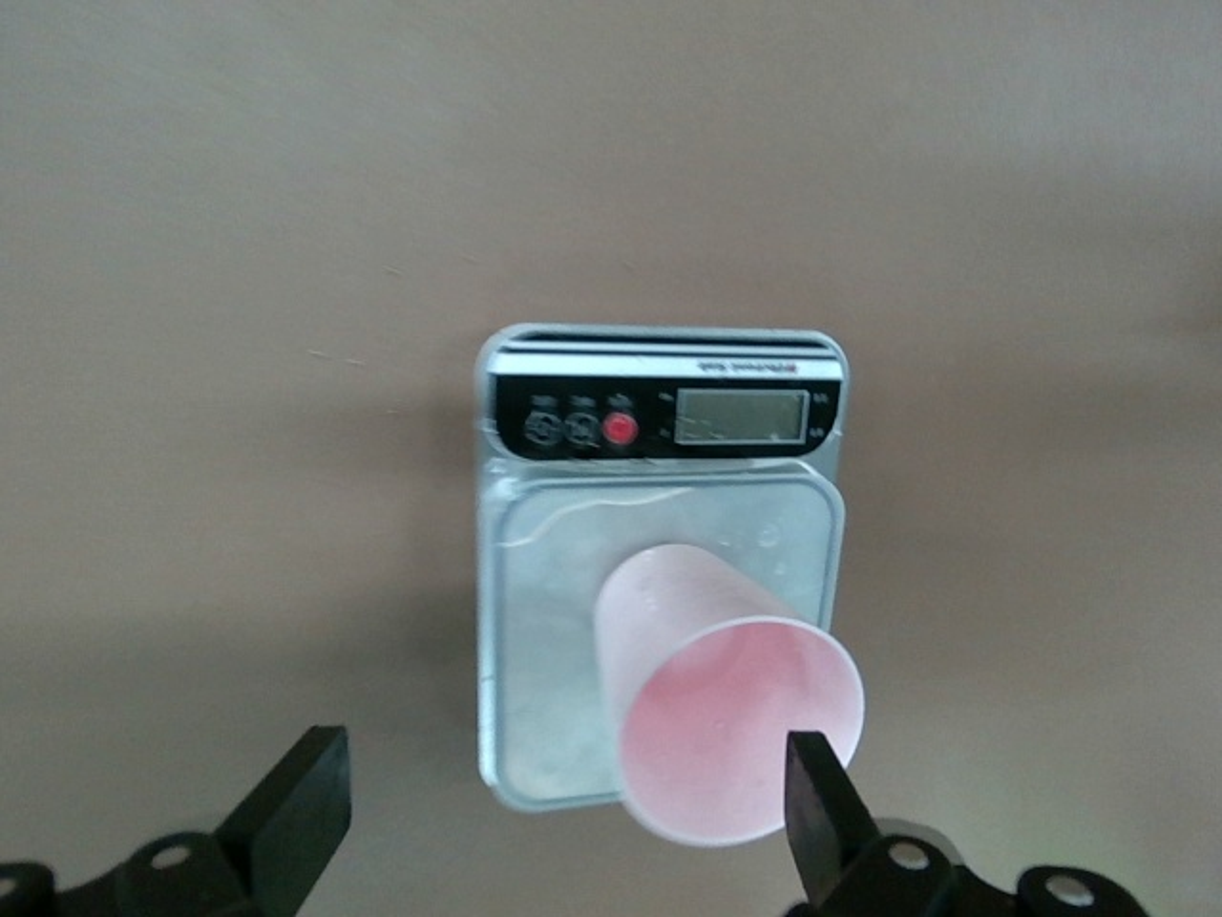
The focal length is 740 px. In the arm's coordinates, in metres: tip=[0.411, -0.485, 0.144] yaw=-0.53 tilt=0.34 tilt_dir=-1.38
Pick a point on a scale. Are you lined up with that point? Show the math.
Scale: at (631, 440)
Where the gripper would land: (513, 526)
Error right in the picture ≈ 0.047 m
Error up in the picture ≈ 0.028 m
Picture right, in the arm's axes = (cos(yaw), sin(yaw)) = (cos(-0.53), sin(-0.53)) = (0.863, -0.506)
Picture up, in the arm's axes = (-sin(yaw), cos(yaw)) = (0.506, 0.863)
Move = error right * picture right + error up * picture up = 0.047 * (0.863, -0.506) + 0.028 * (0.506, 0.863) = (0.055, 0.000) m
New position = tip + move = (0.411, -0.485) + (0.055, 0.000) = (0.466, -0.485) m
Distance to move = sqrt(0.055^2 + 0.000^2) = 0.055 m
Lined up (within 0.02 m)? 0.055 >= 0.02, so no
